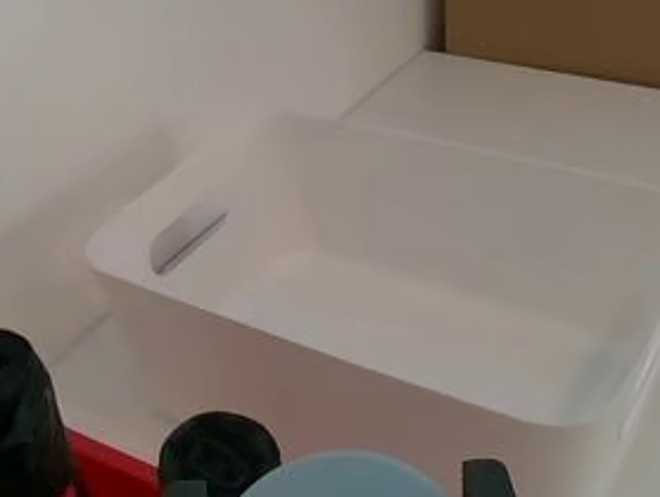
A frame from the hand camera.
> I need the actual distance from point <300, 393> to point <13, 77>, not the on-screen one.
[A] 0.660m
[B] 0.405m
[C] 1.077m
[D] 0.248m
[D] 0.248m
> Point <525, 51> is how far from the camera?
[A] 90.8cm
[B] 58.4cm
[A] 90.8cm
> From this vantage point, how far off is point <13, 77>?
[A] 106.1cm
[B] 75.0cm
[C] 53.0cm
[C] 53.0cm
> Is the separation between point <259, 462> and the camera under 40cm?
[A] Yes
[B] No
[A] Yes
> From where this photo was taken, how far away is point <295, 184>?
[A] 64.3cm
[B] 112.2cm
[A] 64.3cm
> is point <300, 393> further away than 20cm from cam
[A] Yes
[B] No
[A] Yes
